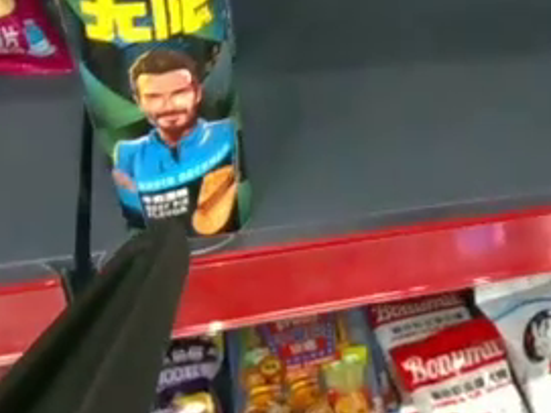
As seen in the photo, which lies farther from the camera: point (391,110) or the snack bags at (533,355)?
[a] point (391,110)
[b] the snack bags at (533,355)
[b]
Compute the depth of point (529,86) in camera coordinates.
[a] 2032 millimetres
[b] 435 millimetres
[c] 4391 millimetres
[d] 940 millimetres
[b]
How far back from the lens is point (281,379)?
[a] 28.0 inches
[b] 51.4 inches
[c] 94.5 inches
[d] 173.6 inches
[a]
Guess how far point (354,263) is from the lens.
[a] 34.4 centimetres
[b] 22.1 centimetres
[a]
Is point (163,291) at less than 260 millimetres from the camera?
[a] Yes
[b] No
[a]
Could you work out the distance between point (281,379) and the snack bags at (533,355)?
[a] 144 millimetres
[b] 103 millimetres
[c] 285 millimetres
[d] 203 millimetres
[c]
